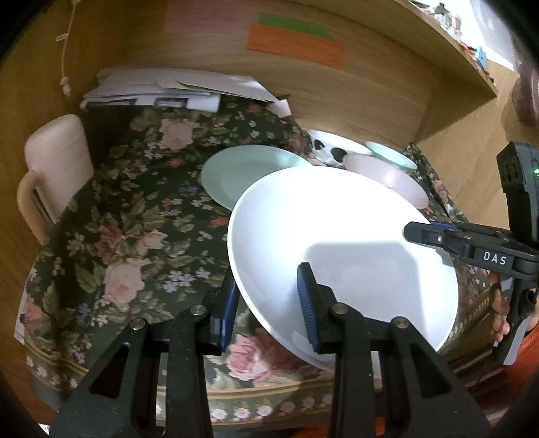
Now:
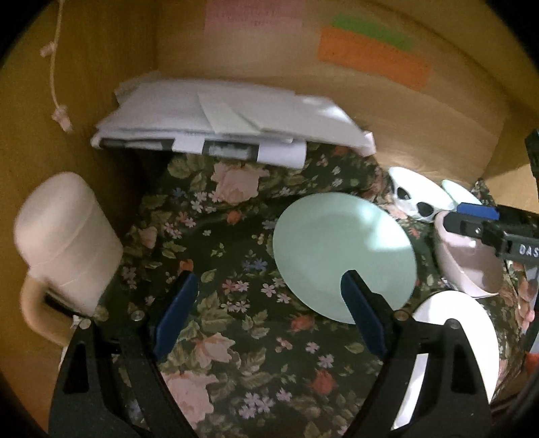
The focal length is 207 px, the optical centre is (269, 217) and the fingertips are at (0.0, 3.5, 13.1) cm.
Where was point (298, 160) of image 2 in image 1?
[213, 106]
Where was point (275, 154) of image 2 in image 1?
[198, 104]
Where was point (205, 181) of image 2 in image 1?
[156, 133]
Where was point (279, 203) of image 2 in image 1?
[209, 151]
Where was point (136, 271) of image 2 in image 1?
[102, 189]
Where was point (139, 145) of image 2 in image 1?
[115, 103]
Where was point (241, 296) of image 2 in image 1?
[175, 207]
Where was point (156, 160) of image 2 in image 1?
[121, 123]
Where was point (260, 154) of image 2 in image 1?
[189, 104]
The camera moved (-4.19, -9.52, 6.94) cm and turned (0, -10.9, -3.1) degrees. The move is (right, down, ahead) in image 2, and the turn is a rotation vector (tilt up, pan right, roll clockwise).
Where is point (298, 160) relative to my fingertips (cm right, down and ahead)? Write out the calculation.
Match in image 1: (213, 106)
Lens distortion: too large to triangulate
Depth by eye ≈ 16.7 cm
Right of the camera = (x - centre x) × depth / focal length = (298 - 269) × 16.7 / 207 = 2.3 cm
Down from the camera = (y - centre y) × depth / focal length = (160 - 217) × 16.7 / 207 = -4.6 cm
Offset = (right, down, depth) - fingertips = (2.3, -4.6, 16.7) - (0.0, 3.5, 13.1) = (2.3, -8.1, 3.6) cm
Would closing now pinch that exact spot? no
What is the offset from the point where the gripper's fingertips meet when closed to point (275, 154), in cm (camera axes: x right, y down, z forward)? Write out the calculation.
Match in image 1: (198, 104)
Lens distortion: too large to triangulate
Depth by eye ≈ 16.3 cm
Right of the camera = (x - centre x) × depth / focal length = (275 - 269) × 16.3 / 207 = 0.5 cm
Down from the camera = (y - centre y) × depth / focal length = (154 - 217) × 16.3 / 207 = -5.0 cm
Offset = (right, down, depth) - fingertips = (0.5, -5.0, 16.3) - (0.0, 3.5, 13.1) = (0.5, -8.5, 3.2) cm
Would closing now pinch that exact spot? no
